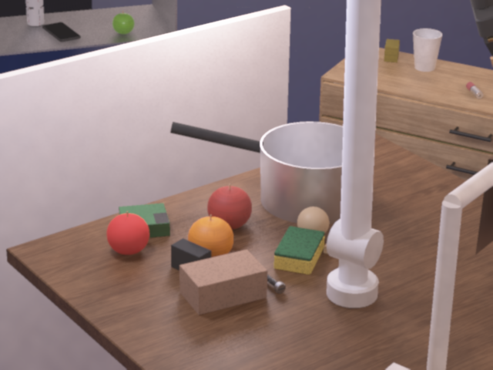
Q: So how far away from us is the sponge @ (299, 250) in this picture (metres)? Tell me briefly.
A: Somewhere near 2.23m.
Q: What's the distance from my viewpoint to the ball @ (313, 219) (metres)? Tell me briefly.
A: Roughly 2.30m from the viewpoint.
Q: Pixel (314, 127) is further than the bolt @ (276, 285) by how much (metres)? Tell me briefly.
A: Close to 0.34m.
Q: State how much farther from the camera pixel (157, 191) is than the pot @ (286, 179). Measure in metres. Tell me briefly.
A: By about 0.49m.
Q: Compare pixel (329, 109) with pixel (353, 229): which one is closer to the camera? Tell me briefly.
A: Pixel (353, 229) is nearer the lens.
